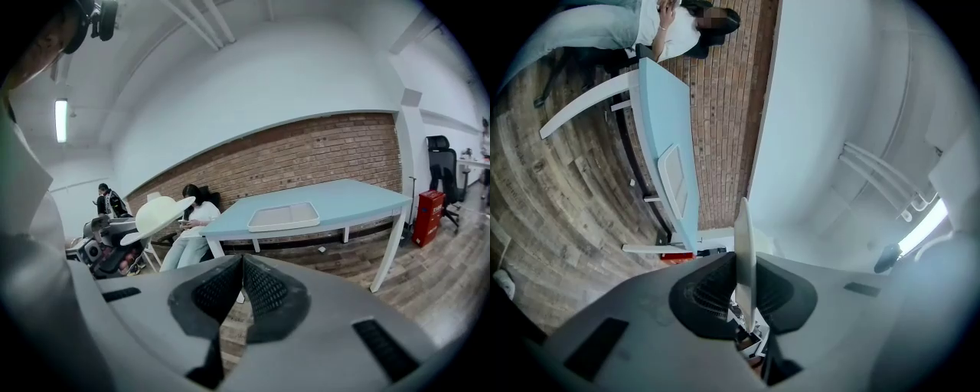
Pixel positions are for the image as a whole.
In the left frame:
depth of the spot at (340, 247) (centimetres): 104.8
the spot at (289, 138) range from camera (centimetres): 108.9
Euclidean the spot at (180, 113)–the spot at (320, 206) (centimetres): 183.3
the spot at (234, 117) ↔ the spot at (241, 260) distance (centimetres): 132.3
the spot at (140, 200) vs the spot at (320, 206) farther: spot at (140, 200)
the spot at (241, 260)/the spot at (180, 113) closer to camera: spot at (241, 260)
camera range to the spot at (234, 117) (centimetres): 107.0
